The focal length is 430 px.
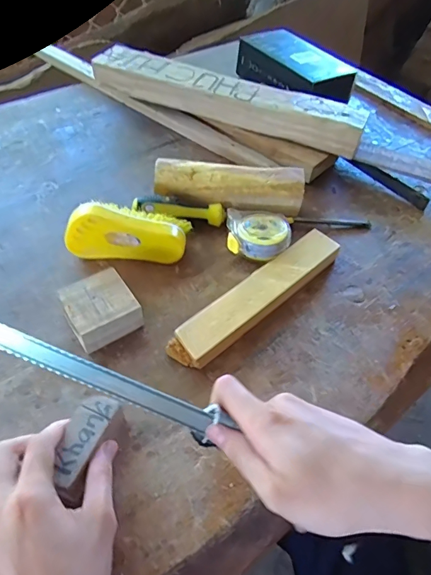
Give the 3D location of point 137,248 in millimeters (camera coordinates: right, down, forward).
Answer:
(-83, -41, 455)

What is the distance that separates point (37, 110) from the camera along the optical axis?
645 millimetres

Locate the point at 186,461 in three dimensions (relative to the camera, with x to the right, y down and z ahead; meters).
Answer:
(-0.023, 0.139, 0.341)

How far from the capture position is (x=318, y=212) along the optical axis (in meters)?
0.542

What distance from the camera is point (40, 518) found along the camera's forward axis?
25.4 centimetres

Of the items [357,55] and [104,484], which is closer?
[104,484]

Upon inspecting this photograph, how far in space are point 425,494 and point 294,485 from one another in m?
0.073

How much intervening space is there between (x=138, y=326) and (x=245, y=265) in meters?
0.143

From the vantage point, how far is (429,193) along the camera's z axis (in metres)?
0.594

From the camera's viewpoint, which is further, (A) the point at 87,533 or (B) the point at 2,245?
(B) the point at 2,245

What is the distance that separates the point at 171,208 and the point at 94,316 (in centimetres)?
16.6

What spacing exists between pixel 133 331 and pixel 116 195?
204 mm

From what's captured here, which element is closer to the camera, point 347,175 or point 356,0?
point 347,175

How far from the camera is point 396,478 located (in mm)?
245

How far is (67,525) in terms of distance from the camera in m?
0.261

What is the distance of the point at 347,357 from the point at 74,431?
254mm

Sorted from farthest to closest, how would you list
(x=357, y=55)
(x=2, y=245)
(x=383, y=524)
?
(x=357, y=55) → (x=2, y=245) → (x=383, y=524)

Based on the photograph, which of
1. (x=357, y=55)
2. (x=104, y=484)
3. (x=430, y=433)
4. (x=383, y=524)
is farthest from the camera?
(x=357, y=55)

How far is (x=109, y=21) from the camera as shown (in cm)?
99.6

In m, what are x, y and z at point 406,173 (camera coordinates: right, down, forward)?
(0.254, -0.152, 0.566)

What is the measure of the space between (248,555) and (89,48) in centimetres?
92.8

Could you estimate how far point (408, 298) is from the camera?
0.465m

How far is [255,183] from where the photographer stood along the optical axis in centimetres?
49.3
